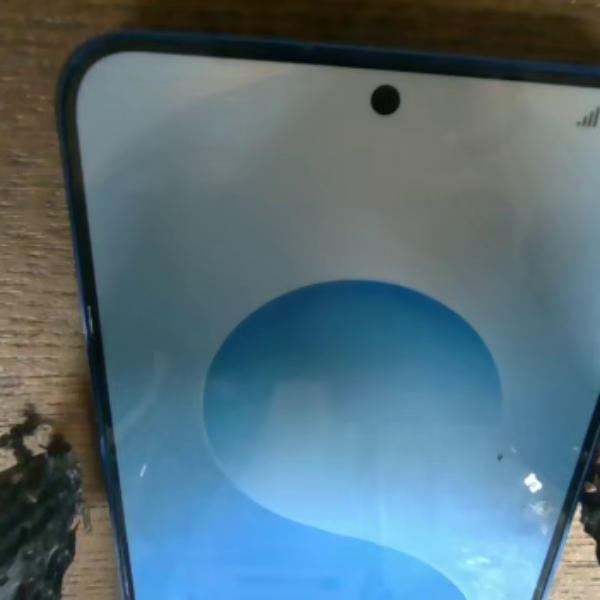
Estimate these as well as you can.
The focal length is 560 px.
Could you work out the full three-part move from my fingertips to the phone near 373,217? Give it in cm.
0.4 cm right, then 5.0 cm up, then 0.4 cm back.
